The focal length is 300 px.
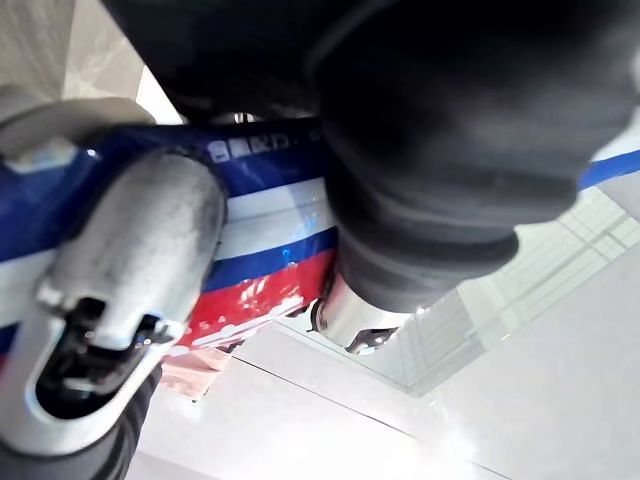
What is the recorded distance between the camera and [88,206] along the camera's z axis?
69 millimetres

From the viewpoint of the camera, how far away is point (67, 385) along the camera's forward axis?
7.3 centimetres

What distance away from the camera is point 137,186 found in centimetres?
6.8

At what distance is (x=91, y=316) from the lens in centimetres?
9.1

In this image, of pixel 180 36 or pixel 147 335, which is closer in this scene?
pixel 180 36

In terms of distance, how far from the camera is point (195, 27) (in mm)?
62

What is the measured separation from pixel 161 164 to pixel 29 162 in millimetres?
57

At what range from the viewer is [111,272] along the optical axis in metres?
0.090

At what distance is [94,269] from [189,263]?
1.60 inches

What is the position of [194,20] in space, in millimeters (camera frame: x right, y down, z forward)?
(-27, -47, 61)

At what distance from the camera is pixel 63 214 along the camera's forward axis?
74 mm

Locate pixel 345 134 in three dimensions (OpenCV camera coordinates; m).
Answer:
(0.004, -0.024, 0.063)

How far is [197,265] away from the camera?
2.97 inches

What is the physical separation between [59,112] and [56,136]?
0.037ft

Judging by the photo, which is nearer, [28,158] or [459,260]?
[459,260]

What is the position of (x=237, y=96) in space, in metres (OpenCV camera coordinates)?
(-0.023, -0.039, 0.075)

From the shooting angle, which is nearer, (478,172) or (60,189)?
(478,172)

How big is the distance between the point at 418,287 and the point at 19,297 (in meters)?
0.125

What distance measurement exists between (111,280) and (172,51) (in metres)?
0.065

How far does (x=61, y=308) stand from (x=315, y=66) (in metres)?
0.102

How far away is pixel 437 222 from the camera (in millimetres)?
62
